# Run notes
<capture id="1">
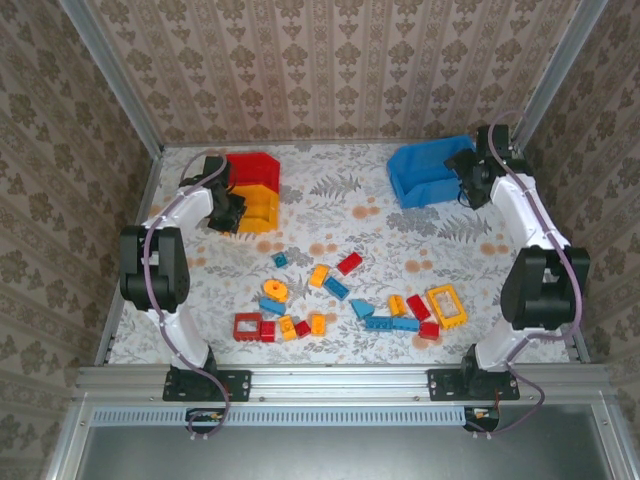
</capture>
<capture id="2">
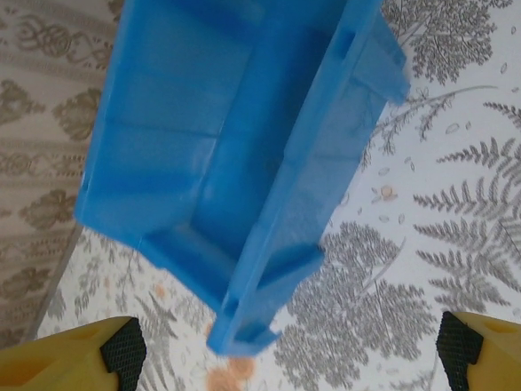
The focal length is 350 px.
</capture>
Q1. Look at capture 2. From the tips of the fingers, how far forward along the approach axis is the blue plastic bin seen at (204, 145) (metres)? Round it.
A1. 0.23 m

